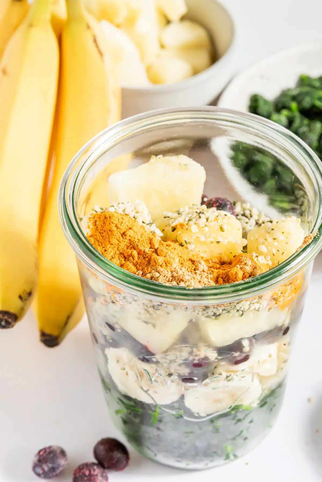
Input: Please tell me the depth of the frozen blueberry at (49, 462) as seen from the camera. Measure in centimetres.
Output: About 34.3 centimetres.
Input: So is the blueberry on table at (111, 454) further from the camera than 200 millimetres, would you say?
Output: Yep.
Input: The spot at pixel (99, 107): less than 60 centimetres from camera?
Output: Yep.
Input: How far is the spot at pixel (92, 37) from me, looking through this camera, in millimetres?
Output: About 414 millimetres.
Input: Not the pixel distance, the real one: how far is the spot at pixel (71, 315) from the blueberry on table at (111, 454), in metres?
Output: About 0.060 metres.
